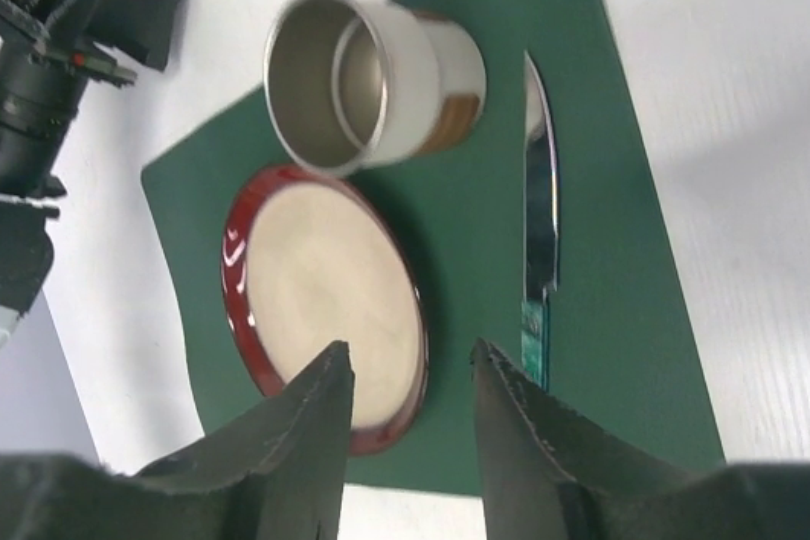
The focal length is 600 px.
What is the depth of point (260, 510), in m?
0.06
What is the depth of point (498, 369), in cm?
11.8
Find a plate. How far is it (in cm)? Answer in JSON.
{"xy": [316, 273], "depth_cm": 40.1}
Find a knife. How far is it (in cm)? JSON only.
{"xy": [540, 142], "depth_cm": 28.5}
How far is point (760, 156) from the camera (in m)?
0.23
